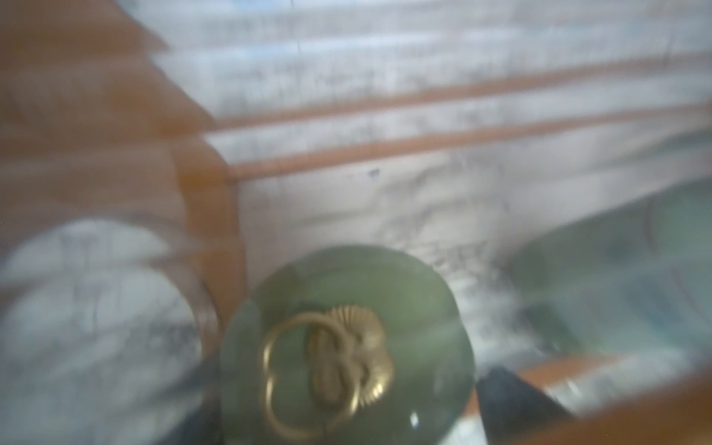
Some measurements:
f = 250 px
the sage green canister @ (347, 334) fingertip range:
1.4 in.
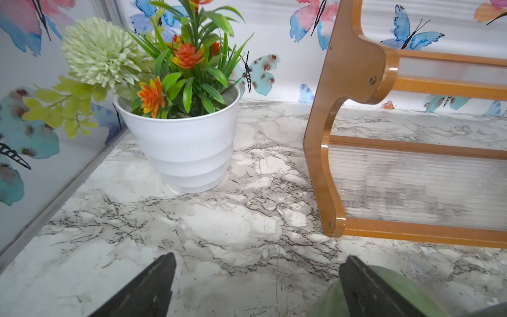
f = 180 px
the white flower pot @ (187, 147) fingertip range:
4.9 in.
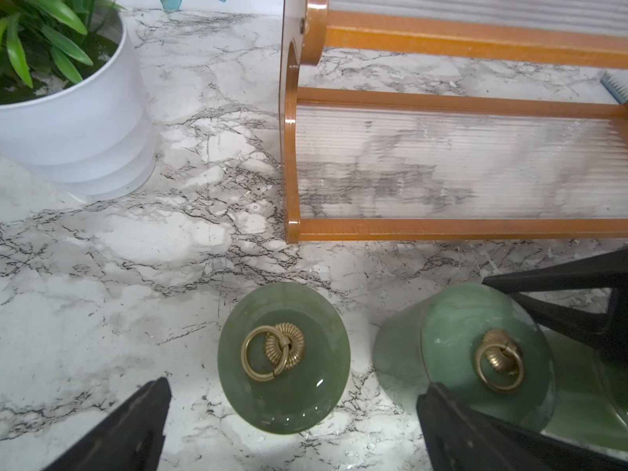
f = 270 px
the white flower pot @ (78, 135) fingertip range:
8.1 in.
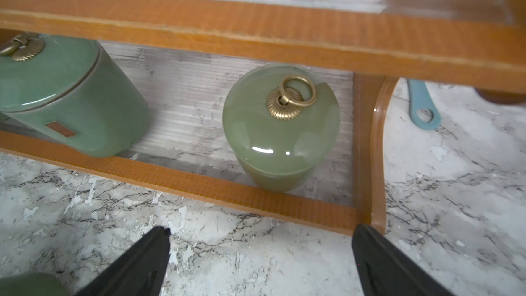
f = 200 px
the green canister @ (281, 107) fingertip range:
2.6 in.
